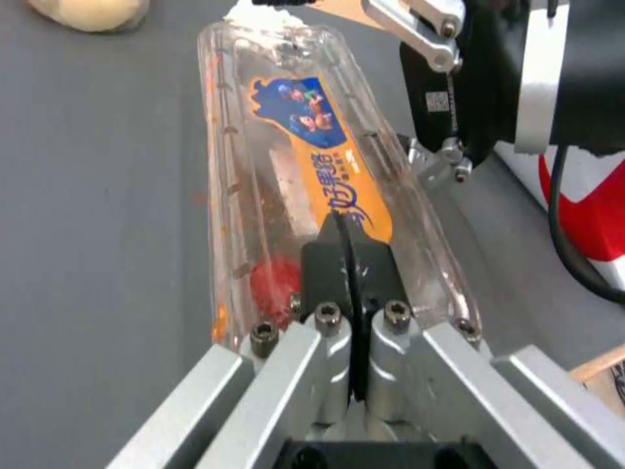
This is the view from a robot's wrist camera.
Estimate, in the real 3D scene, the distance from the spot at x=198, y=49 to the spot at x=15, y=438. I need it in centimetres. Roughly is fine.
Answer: 20 centimeters
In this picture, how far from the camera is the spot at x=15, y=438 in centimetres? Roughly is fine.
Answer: 9 centimeters
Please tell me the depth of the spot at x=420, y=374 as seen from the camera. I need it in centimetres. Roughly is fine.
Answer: 8 centimeters
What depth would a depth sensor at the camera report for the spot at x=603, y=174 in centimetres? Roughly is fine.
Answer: 26 centimeters
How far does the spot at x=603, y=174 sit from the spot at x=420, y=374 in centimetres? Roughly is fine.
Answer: 28 centimeters
